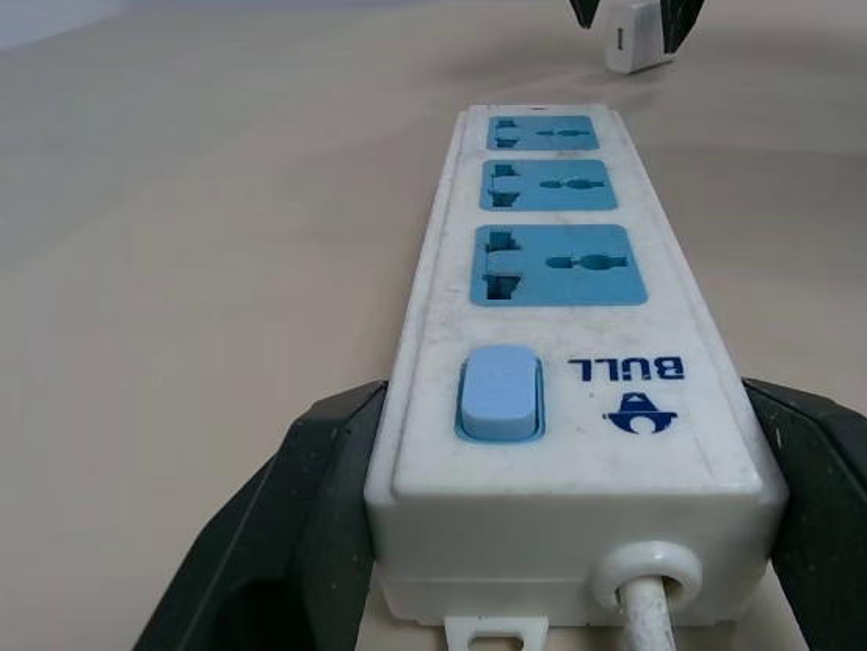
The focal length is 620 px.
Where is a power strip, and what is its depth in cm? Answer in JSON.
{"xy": [568, 342], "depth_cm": 10.4}
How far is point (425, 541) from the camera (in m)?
0.084
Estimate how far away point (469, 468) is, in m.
0.082
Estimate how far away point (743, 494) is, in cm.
7.8
